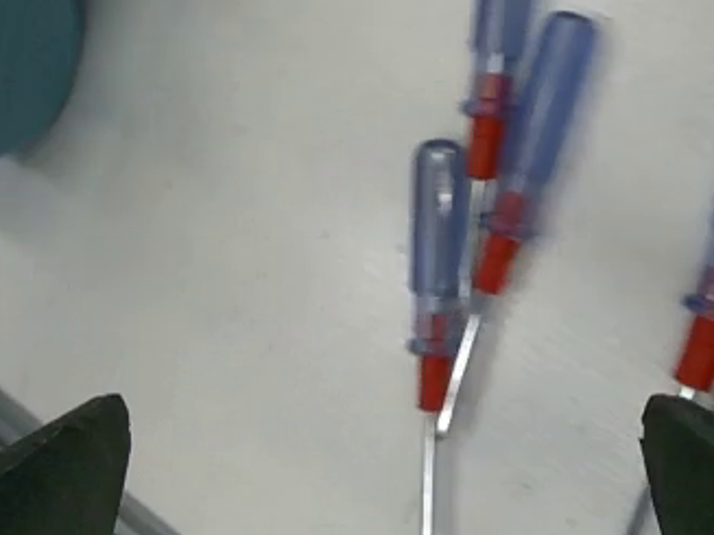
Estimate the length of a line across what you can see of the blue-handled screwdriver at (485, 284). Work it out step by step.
Physical size ≈ 16.2 cm
Endpoints: (437, 431), (576, 15)
Apparent size = √((576 - 437)² + (431 - 15)²) = 439 px
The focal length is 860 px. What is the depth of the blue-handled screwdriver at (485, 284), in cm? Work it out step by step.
Depth = focal length · physical size / apparent size = 860 · 16.2 / 439 = 31.7 cm
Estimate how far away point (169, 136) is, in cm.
39.1
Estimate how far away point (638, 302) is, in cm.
30.3
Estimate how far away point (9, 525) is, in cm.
10.3
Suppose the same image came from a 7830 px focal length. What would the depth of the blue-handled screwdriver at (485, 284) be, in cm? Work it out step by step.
Depth = focal length · physical size / apparent size = 7830 · 16.2 / 439 = 288.9 cm
